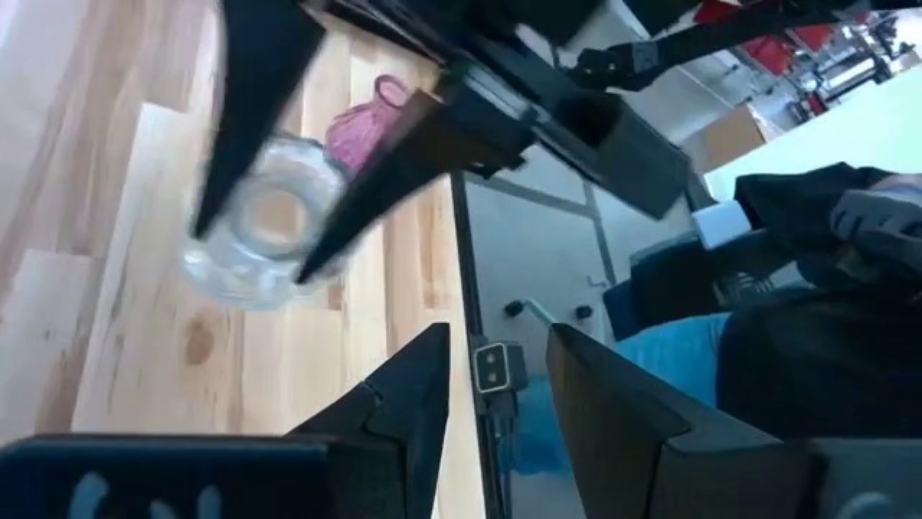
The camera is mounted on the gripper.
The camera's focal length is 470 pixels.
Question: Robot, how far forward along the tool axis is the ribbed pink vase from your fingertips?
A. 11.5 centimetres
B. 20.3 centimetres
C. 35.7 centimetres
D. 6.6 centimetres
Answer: C. 35.7 centimetres

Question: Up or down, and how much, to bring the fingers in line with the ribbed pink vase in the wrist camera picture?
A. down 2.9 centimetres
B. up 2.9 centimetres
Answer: B. up 2.9 centimetres

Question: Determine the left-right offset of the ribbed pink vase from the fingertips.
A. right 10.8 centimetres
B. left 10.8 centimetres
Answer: B. left 10.8 centimetres

